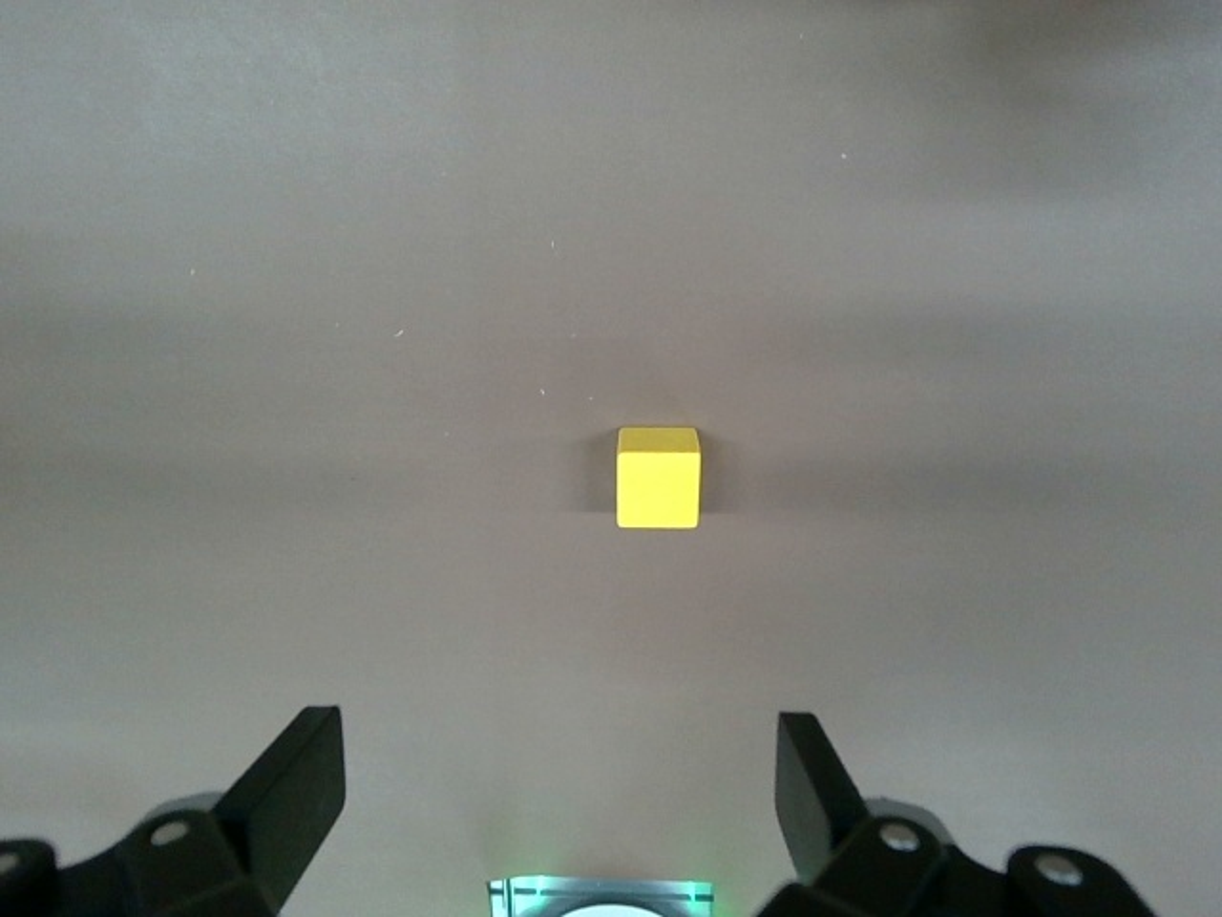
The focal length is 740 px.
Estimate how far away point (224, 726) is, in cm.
57.8
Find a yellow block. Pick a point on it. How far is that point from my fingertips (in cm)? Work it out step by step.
Where the fingertips would meet: at (567, 730), depth ≈ 16.4 cm
Yellow block: at (655, 457), depth ≈ 43.4 cm
Ahead = object depth - fingertip depth = 43.4 - 16.4 = 27.0 cm
Right of the fingertips ≈ 3.4 cm
Down from the fingertips ≈ -6.2 cm
Straight-line distance = √(ahead² + right² + down²) = √(27.0² + 3.4² + (-6.2)²) = 27.9 cm
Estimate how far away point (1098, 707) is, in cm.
54.7
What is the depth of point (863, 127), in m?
0.411
